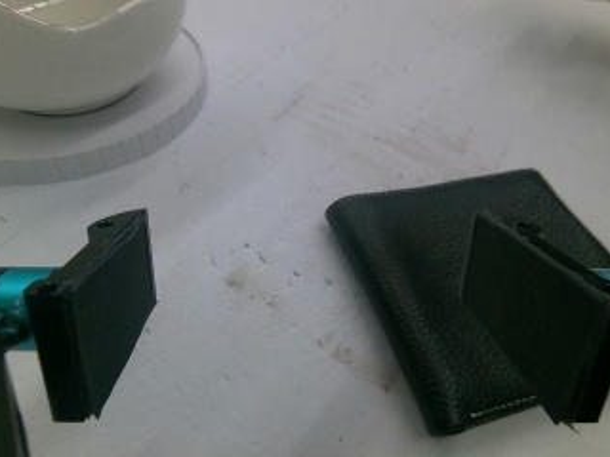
**Question:** From where this photo was taken, how far away is the spot at (374, 189)?
**Answer:** 8.5 inches.

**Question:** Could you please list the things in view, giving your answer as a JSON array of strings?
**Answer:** ["white bowl", "round white base with a ridged edge", "black wallet", "black gripper jaws", "white surface"]

**Question:** What's the camera depth reading for the spot at (475, 164)?
**Answer:** 9.4 inches.

**Question:** Which would the camera see as farther away: the white bowl at pixel (46, 48) or the spot at (599, 397)?
**Answer:** The white bowl at pixel (46, 48).

**Question:** how much further back is the wallet at pixel (410, 261) compared to the spot at (153, 423)
**Answer:** 1.5 inches.

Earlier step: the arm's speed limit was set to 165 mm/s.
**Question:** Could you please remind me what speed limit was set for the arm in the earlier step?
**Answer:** The arm's speed limit was set to 165 mm/s.

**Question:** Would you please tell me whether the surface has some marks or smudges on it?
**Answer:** Yes, the surface has some brownish marks and smudges on it.

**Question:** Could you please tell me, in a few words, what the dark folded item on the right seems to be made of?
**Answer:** Black textured leather

